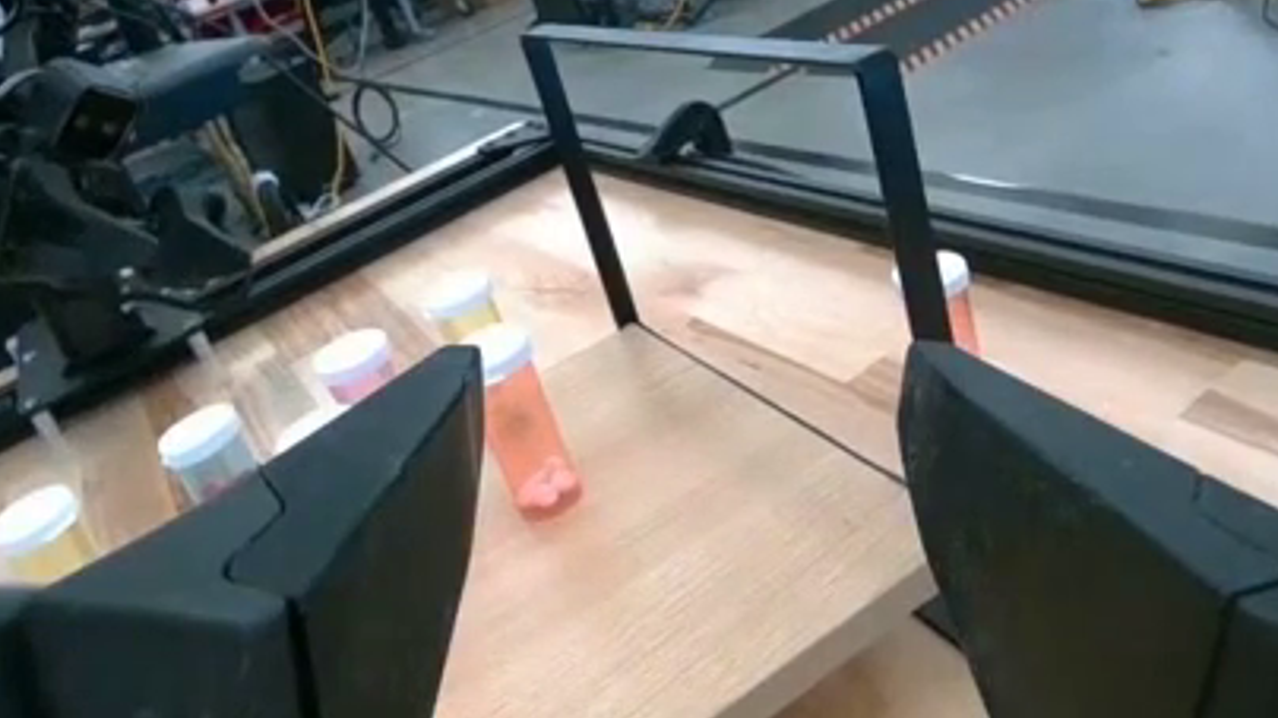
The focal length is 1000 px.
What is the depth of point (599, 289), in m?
0.60
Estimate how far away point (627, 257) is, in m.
0.64
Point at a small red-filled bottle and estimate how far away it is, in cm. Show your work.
Position in the image: (520, 428)
Opposite edges: (485, 329), (552, 516)
Span in pixels = sqrt((552 - 485)**2 + (516 - 329)**2) = 199 px
Actual span ~ 7.1 cm
Distance from the camera = focal length * actual span / span in pixels = 1000 * 7.1 / 199 = 35.7 cm
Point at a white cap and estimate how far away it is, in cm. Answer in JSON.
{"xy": [204, 431], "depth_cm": 36.5}
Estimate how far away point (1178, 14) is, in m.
2.57
